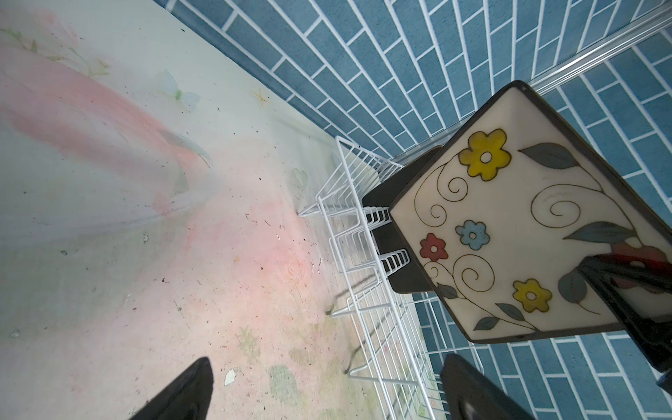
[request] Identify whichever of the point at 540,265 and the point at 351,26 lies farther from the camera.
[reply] The point at 351,26 is further.
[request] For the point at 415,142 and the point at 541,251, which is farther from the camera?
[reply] The point at 415,142.
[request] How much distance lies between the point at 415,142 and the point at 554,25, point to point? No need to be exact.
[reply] My estimate is 33 centimetres.
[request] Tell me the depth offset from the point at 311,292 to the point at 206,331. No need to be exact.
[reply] Something like -12 centimetres.
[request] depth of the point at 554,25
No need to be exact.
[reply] 45 centimetres or so.
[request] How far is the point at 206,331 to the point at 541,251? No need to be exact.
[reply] Around 33 centimetres.
